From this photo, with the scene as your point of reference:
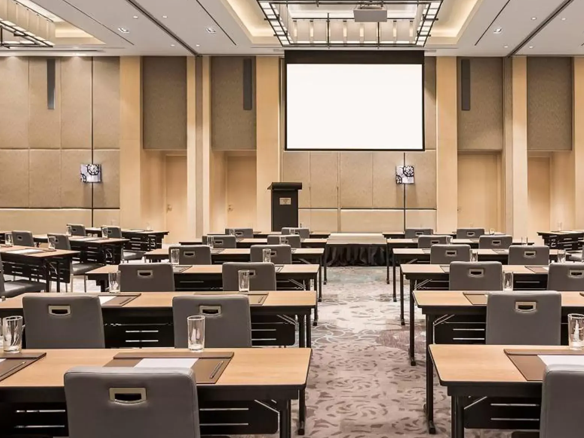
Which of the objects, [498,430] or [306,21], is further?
[306,21]

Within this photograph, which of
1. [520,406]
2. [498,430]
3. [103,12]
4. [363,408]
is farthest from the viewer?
[103,12]

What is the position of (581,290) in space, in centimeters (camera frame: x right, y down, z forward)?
(240, 59, 498)

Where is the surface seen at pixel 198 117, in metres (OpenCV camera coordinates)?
(-2.17, -2.41, 15.03)

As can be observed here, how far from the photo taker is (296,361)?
2.65m

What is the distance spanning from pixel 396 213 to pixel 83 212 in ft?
24.3

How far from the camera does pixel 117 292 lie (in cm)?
482

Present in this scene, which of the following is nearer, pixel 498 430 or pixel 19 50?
pixel 498 430

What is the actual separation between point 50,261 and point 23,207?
28.6 ft

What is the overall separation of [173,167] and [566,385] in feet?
51.3

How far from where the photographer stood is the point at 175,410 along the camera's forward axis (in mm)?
2106

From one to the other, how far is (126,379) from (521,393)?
140 cm

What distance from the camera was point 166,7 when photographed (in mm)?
10758

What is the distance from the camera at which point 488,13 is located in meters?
10.6

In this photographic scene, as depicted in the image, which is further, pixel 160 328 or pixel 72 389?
pixel 160 328

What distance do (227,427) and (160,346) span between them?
1808mm

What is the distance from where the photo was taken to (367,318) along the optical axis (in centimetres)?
757

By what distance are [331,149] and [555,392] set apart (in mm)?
11100

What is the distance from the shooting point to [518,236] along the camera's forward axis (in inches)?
557

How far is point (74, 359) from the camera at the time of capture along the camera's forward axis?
2.87 m

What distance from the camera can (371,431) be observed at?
4.08m

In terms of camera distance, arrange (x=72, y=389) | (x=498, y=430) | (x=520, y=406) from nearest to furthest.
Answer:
(x=72, y=389) → (x=520, y=406) → (x=498, y=430)

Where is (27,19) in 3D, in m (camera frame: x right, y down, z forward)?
(-5.06, -3.89, 12.54)
